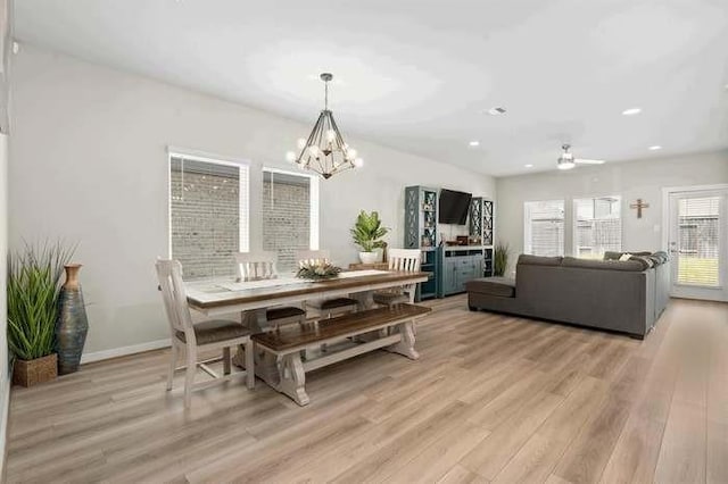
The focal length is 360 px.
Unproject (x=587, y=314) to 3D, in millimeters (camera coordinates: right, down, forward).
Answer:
(2773, 896, 4449)

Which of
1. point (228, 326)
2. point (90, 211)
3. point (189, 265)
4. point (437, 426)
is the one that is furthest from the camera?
point (189, 265)

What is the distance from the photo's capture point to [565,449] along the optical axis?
2014 mm

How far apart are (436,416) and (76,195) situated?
354cm

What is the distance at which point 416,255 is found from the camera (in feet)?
13.9

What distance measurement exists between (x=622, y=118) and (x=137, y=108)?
5.69 meters

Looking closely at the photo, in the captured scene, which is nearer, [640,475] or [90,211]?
[640,475]

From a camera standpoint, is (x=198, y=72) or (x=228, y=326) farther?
(x=198, y=72)

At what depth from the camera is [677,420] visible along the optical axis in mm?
2318

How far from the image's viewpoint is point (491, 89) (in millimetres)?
3748

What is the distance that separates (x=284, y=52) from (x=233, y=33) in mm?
428

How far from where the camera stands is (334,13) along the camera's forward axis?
2.51 meters

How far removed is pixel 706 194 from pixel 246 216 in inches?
311

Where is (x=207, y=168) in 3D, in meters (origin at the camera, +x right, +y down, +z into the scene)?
(-1.79, -0.84, 4.09)

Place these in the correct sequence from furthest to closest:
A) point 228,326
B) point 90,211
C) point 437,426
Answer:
point 90,211 → point 228,326 → point 437,426

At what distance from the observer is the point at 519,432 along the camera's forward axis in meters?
2.18

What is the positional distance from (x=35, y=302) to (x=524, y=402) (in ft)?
12.4

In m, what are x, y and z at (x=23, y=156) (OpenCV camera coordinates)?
(-2.82, -0.71, 2.96)

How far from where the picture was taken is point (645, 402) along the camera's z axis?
8.41 ft

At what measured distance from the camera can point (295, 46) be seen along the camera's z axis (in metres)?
2.93

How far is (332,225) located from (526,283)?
2.84 m

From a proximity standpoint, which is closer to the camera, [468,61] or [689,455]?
[689,455]
